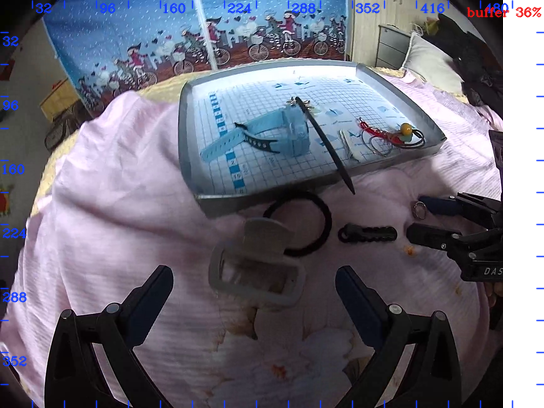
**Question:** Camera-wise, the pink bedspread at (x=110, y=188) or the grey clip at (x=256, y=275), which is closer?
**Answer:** grey clip

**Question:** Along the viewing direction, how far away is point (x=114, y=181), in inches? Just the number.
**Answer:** 6.8

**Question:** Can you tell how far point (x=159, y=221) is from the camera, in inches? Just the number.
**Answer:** 6.1

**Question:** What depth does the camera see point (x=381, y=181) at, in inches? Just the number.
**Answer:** 6.4

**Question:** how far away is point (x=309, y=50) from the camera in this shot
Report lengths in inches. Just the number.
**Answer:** 27.7

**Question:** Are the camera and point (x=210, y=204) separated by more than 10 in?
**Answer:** No.

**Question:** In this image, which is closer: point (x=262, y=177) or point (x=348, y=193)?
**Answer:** point (x=348, y=193)

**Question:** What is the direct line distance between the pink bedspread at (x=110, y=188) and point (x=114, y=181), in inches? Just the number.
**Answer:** 0.4

